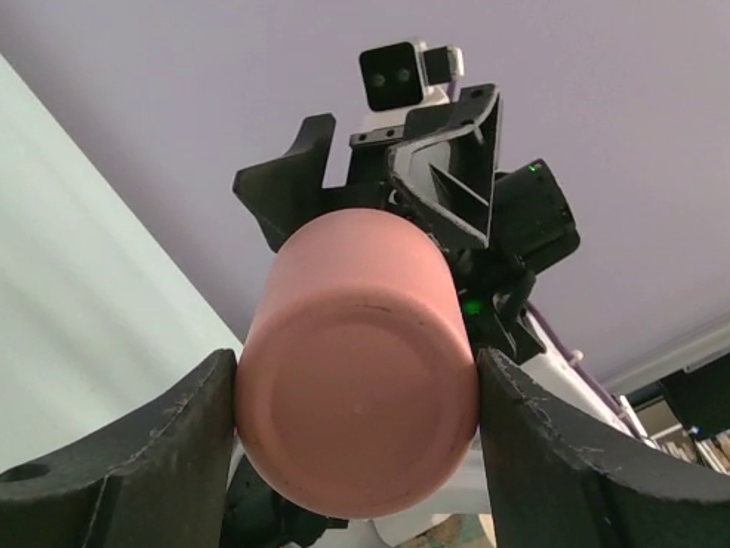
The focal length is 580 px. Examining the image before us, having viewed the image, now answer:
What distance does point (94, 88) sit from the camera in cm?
75.1

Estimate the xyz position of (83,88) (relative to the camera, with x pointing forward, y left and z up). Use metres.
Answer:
(0.751, 0.363, 0.240)

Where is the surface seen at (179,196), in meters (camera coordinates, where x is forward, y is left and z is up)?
(0.802, 0.256, 0.107)

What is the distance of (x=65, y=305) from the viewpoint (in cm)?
56.7

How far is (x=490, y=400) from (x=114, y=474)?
0.079 m

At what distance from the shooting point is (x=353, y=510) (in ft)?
0.469

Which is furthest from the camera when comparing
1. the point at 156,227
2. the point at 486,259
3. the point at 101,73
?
the point at 156,227

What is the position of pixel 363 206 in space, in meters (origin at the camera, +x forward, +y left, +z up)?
(0.348, 0.001, 0.040)

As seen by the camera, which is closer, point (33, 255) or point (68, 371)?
point (68, 371)

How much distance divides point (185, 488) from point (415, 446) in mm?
58

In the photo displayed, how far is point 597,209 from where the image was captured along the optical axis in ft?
2.659

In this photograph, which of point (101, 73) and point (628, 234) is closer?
point (101, 73)

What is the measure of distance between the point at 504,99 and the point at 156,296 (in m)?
0.506

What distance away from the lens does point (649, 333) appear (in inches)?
34.82

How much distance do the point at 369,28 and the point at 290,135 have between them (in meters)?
0.165

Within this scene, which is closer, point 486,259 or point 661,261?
point 486,259

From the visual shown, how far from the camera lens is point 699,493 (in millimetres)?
59

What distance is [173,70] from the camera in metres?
0.740

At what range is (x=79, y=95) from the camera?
754mm

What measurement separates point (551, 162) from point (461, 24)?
0.217 m

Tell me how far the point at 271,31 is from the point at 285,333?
2.209ft

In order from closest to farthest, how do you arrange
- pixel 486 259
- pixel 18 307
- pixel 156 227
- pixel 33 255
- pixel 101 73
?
pixel 486 259 < pixel 18 307 < pixel 33 255 < pixel 101 73 < pixel 156 227

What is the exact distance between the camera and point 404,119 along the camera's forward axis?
383 millimetres
